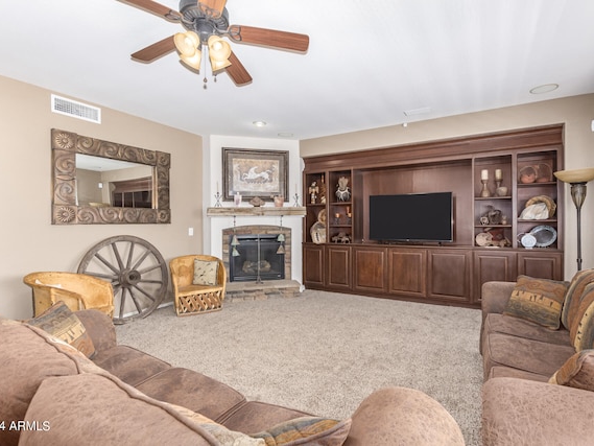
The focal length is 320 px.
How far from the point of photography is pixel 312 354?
9.20 feet

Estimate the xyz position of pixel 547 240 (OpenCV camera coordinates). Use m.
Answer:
(3.21, 0.23, 3.90)

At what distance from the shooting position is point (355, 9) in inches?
84.6

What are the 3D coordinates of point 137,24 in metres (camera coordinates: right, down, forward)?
(-1.16, -1.45, 2.37)

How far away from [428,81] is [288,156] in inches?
109

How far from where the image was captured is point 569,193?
11.8 ft

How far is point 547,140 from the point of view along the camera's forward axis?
150 inches

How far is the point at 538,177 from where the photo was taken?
411 cm

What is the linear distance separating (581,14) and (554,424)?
107 inches

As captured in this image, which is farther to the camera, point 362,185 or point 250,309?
point 362,185

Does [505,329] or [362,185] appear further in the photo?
[362,185]

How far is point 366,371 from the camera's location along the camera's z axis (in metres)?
2.46

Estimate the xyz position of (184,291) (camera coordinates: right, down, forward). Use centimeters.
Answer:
(-144, 88, 413)

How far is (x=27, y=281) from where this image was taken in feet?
9.93

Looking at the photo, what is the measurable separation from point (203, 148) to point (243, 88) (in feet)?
6.96

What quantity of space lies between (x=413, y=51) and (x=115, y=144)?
3.62 meters

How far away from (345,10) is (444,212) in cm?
327

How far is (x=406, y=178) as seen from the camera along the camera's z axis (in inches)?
200

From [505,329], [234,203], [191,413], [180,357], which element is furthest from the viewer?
[234,203]

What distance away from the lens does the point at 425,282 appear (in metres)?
4.52

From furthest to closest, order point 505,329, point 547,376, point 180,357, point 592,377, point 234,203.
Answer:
point 234,203 > point 180,357 > point 505,329 > point 547,376 > point 592,377

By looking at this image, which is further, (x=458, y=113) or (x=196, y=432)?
(x=458, y=113)

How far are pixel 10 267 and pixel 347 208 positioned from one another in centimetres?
445
